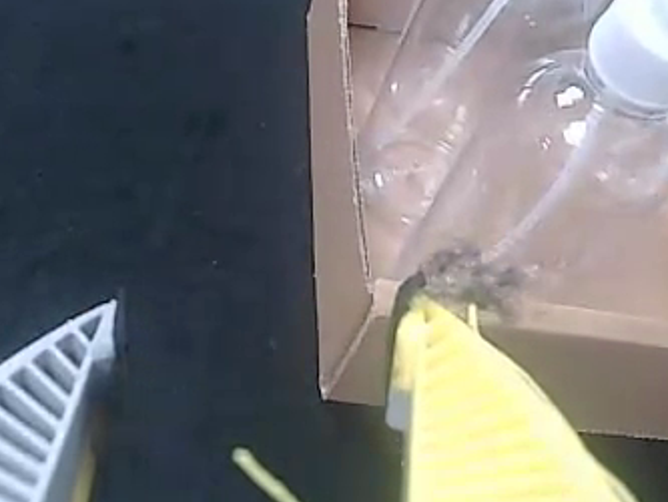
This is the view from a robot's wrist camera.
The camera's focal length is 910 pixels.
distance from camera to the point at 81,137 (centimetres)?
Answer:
Roughly 27.1 centimetres from the viewpoint.
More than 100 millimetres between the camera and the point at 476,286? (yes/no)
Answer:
Yes.
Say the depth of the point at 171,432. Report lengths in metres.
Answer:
Around 0.232 metres.
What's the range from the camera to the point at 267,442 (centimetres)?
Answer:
Around 23.8 centimetres.
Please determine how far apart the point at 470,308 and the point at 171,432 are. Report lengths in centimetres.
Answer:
Around 8.0 centimetres.
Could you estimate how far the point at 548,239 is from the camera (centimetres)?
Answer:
Somewhere near 21.5 centimetres.
